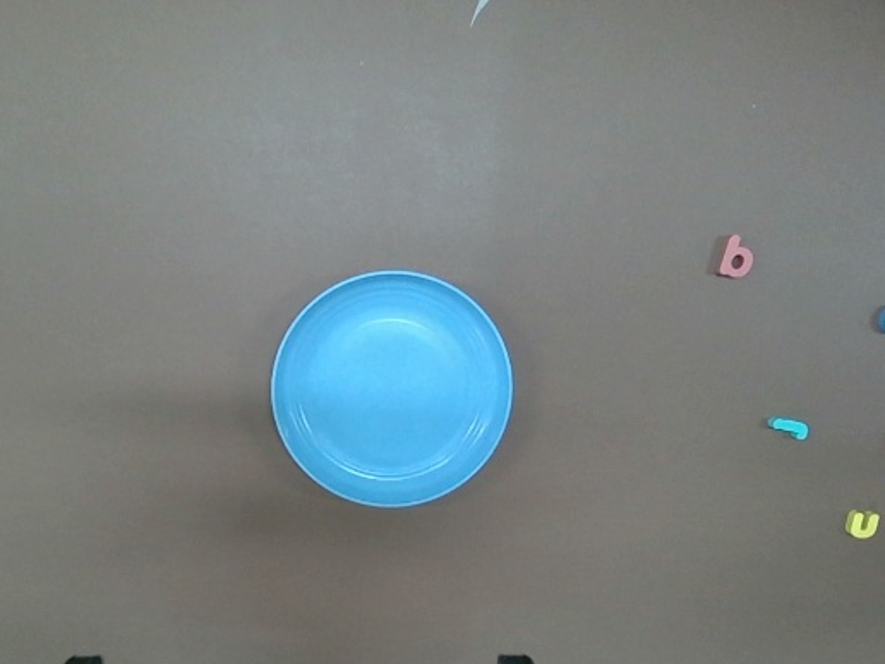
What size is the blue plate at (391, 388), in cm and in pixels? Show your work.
Actual span ≈ 19.8 cm
Edges: (271, 389), (513, 389)
Span in the image = 513 - 271 = 242 px
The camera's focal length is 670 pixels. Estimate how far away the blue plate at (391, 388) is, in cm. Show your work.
Distance from the camera = focal length * actual span / span in the image = 670 * 19.8 / 242 = 54.8 cm
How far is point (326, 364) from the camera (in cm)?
55.8
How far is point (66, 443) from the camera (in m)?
0.578
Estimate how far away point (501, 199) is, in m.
0.534
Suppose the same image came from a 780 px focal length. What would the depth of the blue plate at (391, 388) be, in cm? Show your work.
Distance from the camera = focal length * actual span / span in the image = 780 * 19.8 / 242 = 63.8 cm
